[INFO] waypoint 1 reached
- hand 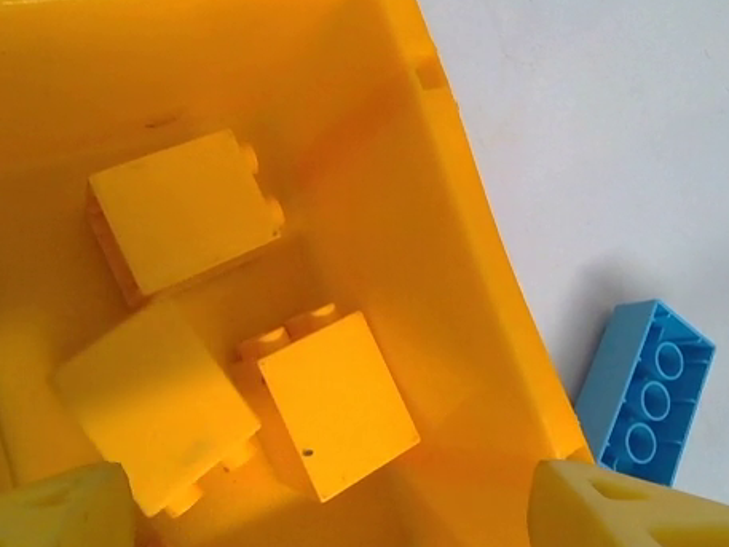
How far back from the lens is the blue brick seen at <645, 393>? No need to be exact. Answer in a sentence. Measured from the camera, the blue brick seen at <645, 393> is 224 mm away.
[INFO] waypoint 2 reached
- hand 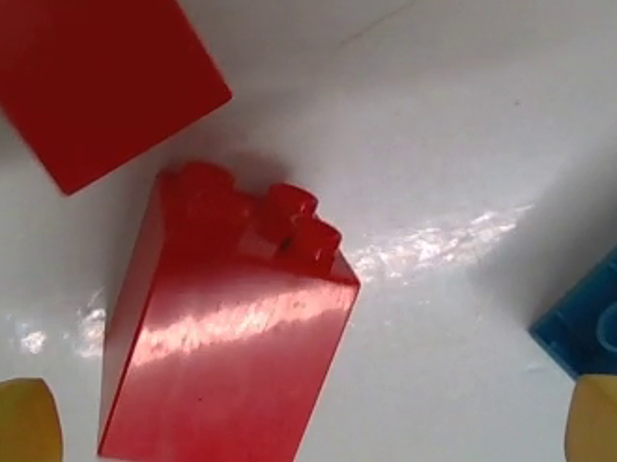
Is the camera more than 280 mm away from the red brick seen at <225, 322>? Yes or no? no
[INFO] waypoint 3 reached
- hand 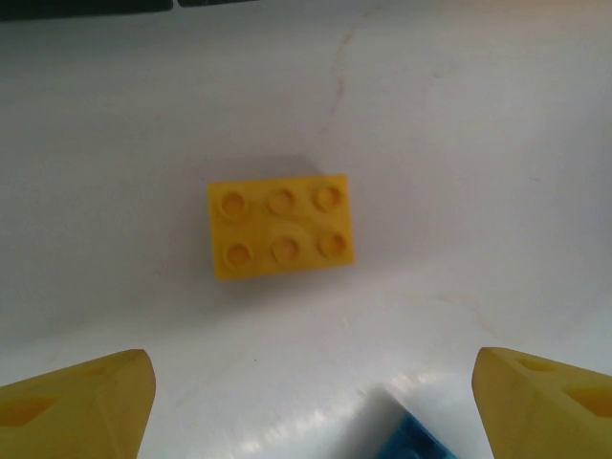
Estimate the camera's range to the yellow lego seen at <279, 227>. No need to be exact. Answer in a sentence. The distance from the camera to the yellow lego seen at <279, 227> comes out to 124 mm.
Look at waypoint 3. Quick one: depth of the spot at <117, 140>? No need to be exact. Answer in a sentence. The camera sees the spot at <117, 140> at a depth of 132 mm.
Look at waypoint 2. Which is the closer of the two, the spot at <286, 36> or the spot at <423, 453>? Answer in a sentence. Looking at the spot at <286, 36> and the spot at <423, 453>, the camera sits closer to the spot at <286, 36>.
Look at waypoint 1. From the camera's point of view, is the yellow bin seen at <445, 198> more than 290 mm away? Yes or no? no
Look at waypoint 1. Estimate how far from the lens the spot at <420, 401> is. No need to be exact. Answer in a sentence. The spot at <420, 401> is at a depth of 160 mm.
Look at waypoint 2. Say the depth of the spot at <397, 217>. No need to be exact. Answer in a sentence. The distance from the camera to the spot at <397, 217> comes out to 149 mm.
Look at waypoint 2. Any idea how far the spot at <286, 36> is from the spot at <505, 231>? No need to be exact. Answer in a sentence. Taking depth into account, the spot at <286, 36> and the spot at <505, 231> are 63 mm apart.
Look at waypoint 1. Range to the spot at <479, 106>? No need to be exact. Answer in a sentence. By my estimate, the spot at <479, 106> is 237 mm from the camera.
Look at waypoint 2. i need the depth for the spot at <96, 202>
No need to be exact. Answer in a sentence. The range from the camera to the spot at <96, 202> is 134 mm.
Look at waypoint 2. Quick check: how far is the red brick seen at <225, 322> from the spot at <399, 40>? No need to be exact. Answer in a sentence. The red brick seen at <225, 322> and the spot at <399, 40> sit about 61 mm from each other.
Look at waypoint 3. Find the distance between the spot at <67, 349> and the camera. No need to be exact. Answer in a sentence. The estimated depth of the spot at <67, 349> from the camera is 129 mm.
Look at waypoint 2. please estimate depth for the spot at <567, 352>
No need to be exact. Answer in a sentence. The estimated depth of the spot at <567, 352> from the camera is 157 mm.
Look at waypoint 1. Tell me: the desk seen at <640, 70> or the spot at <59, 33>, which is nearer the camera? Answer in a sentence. Out of the desk seen at <640, 70> and the spot at <59, 33>, closest to the camera is the spot at <59, 33>.
